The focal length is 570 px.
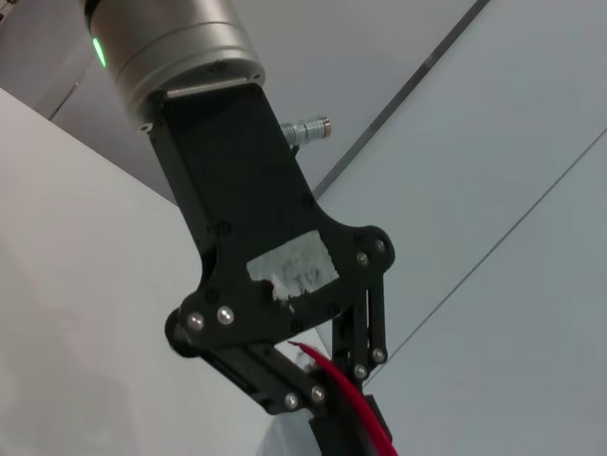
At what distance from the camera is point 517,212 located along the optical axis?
2.209 feet

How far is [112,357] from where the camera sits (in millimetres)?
434

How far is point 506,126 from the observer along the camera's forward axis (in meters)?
0.740

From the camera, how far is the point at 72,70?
2.498 feet

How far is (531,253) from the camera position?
2.103ft

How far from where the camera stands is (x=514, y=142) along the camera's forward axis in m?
0.720

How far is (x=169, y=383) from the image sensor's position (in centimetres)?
46.1

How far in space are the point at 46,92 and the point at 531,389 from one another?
0.692 metres

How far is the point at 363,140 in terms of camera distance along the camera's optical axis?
0.918m

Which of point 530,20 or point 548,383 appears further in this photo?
point 530,20

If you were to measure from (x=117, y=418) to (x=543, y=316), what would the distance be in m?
0.428

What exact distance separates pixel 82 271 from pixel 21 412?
6.78 inches

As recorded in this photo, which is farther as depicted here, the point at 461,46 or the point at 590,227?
the point at 461,46

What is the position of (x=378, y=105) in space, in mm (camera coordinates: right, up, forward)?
(108, 193, 901)

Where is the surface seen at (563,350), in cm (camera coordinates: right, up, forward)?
(25.0, -11.9, 57.1)

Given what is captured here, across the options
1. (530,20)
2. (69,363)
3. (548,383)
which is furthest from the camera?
(530,20)

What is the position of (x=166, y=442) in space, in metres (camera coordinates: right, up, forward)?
(-0.100, -0.149, 0.405)

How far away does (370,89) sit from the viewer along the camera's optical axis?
0.880 metres

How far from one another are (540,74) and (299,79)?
0.326 meters

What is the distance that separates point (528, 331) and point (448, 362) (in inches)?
3.84

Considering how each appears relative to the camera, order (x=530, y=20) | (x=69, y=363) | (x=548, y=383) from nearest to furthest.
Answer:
(x=69, y=363) < (x=548, y=383) < (x=530, y=20)

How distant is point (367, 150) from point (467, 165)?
0.631 feet

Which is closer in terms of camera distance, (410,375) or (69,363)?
(69,363)
